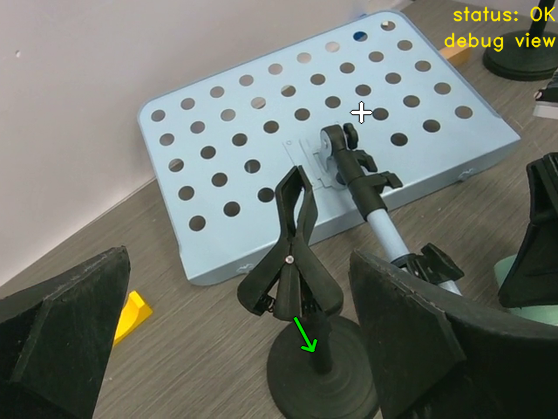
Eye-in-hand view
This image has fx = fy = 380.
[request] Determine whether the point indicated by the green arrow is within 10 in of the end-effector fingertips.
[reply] Yes.
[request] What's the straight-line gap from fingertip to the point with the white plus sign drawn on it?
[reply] 15.0 in.
